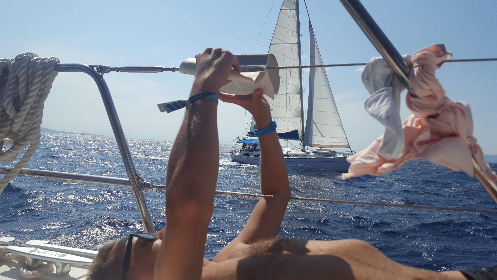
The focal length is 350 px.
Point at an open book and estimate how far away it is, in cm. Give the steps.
Position in the image: (247, 75)
Opposite edges: (179, 70), (278, 77)
Apparent size = sqrt((278 - 179)^2 + (77 - 70)^2) = 99 px
Actual size ≈ 23.6 cm
Depth = focal length * actual size / apparent size = 350 * 23.6 / 99 = 83.4 cm
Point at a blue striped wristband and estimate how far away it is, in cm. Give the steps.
Position in the image: (186, 101)
Opposite edges: (159, 109), (216, 93)
Apparent size = sqrt((216 - 159)^2 + (109 - 93)^2) = 59 px
Actual size ≈ 12.0 cm
Depth = focal length * actual size / apparent size = 350 * 12.0 / 59 = 71.2 cm
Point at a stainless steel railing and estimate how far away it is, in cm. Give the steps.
Position in the image: (121, 145)
Opposite edges: (76, 63), (146, 231)
Apparent size = sqrt((146 - 76)^2 + (231 - 63)^2) = 182 px
Actual size ≈ 51.9 cm
Depth = focal length * actual size / apparent size = 350 * 51.9 / 182 = 99.8 cm
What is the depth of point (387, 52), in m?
0.54
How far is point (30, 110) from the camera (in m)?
0.96
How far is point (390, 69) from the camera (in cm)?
56.2
